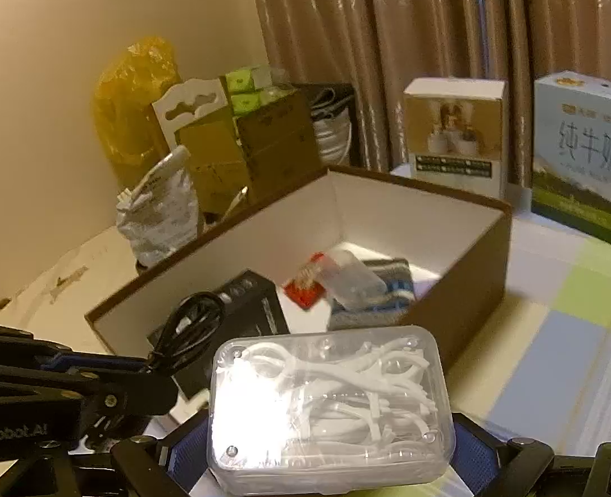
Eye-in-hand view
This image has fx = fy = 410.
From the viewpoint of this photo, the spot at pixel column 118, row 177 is 1.6 meters away.
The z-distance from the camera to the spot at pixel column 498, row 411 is 0.3 meters.
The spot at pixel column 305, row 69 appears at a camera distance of 1.8 meters.
